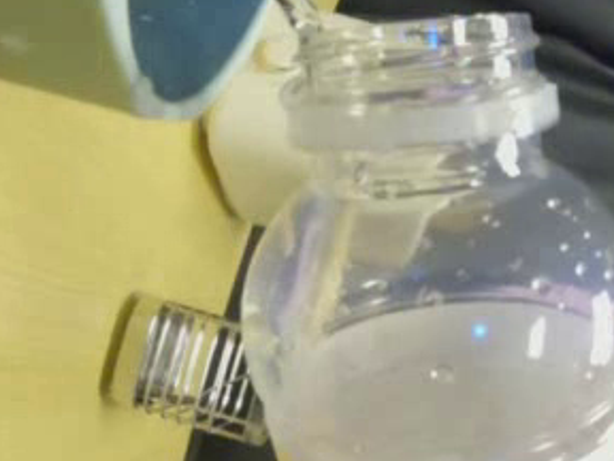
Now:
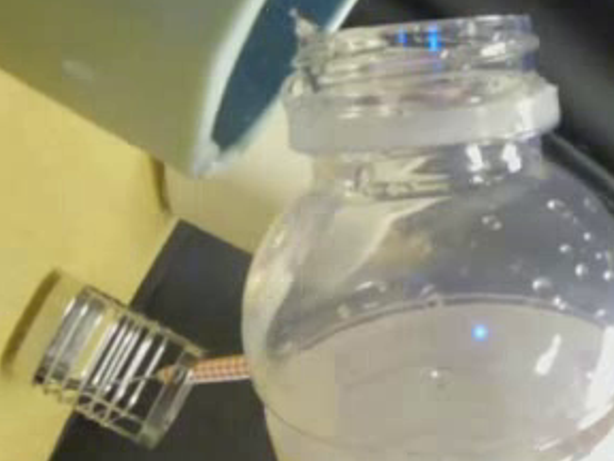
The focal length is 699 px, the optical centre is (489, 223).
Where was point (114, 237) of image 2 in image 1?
[185, 252]
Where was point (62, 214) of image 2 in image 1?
[126, 237]
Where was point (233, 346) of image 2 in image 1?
hidden
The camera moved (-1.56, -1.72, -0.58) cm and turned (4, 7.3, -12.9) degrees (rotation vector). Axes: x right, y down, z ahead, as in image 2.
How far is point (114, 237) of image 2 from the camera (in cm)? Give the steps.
Same point in image 1: (185, 252)
Lens distortion: too large to triangulate
Estimated depth ≈ 52.4 cm
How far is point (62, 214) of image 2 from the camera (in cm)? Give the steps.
Same point in image 1: (126, 237)
Lens distortion: too large to triangulate
Estimated depth ≈ 41.0 cm
